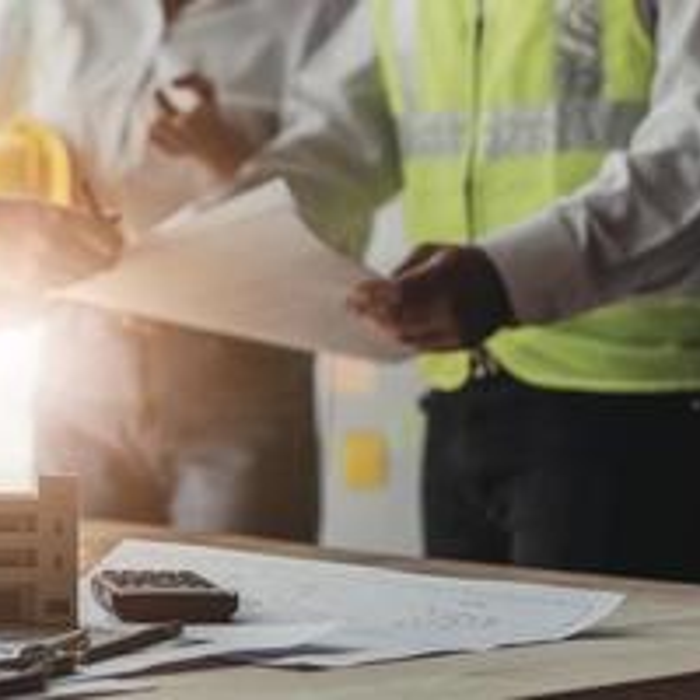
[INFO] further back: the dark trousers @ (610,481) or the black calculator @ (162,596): dark trousers
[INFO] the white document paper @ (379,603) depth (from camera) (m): 2.63
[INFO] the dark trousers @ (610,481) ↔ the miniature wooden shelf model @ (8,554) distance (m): 1.03
